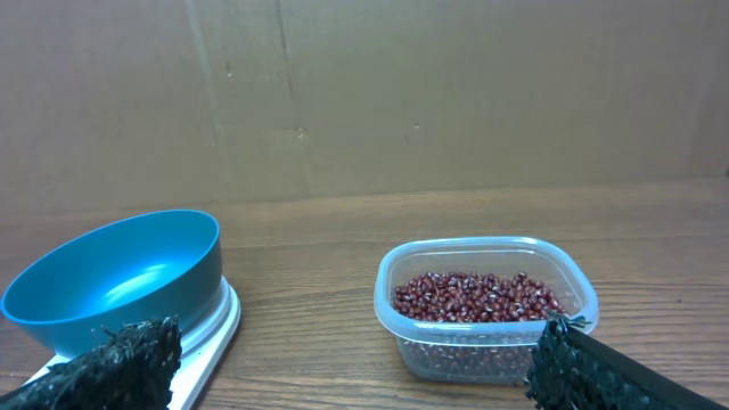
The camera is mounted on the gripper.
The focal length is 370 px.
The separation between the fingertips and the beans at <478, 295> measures 25 cm.
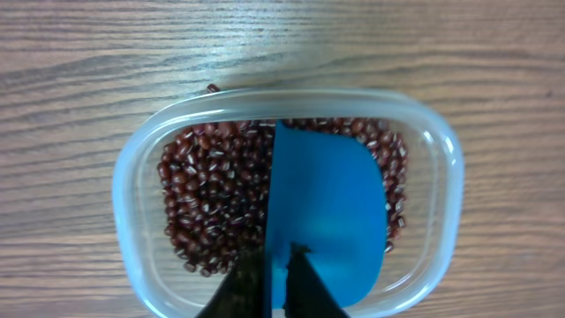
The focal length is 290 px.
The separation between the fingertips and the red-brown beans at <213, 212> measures 7 cm.
